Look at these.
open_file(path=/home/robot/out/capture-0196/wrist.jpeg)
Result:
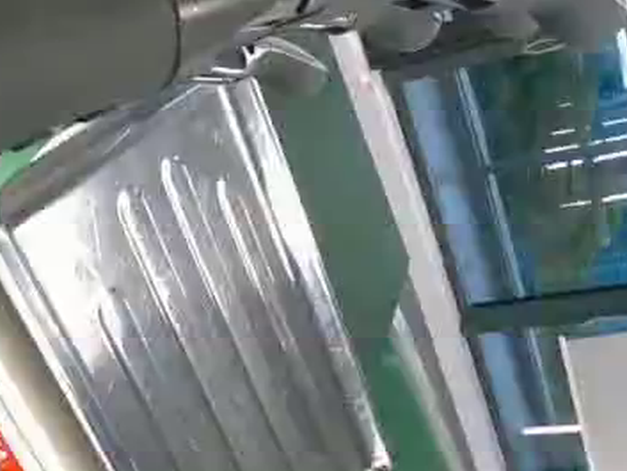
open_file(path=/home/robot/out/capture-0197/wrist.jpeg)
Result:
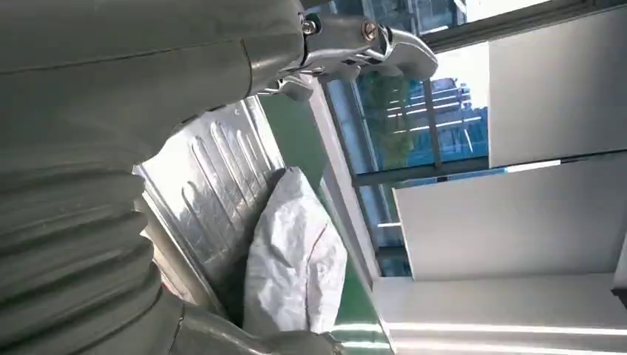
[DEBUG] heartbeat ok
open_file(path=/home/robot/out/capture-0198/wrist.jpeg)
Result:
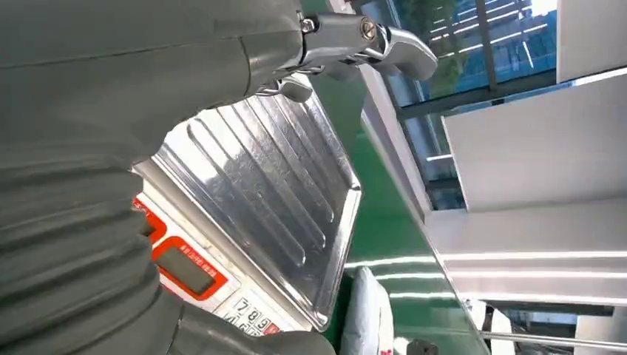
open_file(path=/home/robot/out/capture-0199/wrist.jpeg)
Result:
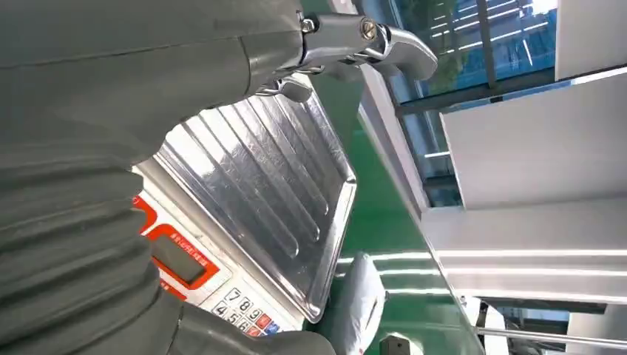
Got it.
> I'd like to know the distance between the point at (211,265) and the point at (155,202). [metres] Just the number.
0.070
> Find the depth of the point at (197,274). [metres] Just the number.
0.241
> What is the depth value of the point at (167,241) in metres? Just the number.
0.220
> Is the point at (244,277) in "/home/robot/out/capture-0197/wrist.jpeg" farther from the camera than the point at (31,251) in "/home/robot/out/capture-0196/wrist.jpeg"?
yes
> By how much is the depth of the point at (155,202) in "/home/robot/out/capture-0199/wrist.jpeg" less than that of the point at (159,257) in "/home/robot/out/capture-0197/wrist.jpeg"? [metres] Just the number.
0.042
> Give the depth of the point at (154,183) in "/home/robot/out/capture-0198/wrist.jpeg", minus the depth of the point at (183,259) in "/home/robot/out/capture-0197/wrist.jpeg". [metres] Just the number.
-0.059
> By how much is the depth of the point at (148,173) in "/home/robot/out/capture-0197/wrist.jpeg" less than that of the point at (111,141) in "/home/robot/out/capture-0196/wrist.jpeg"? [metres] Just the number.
0.079
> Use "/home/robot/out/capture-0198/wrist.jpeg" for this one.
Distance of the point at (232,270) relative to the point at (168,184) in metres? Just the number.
0.091
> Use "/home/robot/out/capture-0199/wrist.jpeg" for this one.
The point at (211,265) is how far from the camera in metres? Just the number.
0.250
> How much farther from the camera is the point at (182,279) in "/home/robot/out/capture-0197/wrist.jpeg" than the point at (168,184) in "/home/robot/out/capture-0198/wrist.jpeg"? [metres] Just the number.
0.057
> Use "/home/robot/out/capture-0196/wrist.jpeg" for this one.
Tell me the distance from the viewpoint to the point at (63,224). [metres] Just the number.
0.288
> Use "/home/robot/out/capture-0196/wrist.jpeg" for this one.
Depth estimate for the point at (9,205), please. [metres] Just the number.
0.265
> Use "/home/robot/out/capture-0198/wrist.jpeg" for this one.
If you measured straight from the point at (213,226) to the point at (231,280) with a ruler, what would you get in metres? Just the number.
0.053
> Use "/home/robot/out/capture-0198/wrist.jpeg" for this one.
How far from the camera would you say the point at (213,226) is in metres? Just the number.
0.239
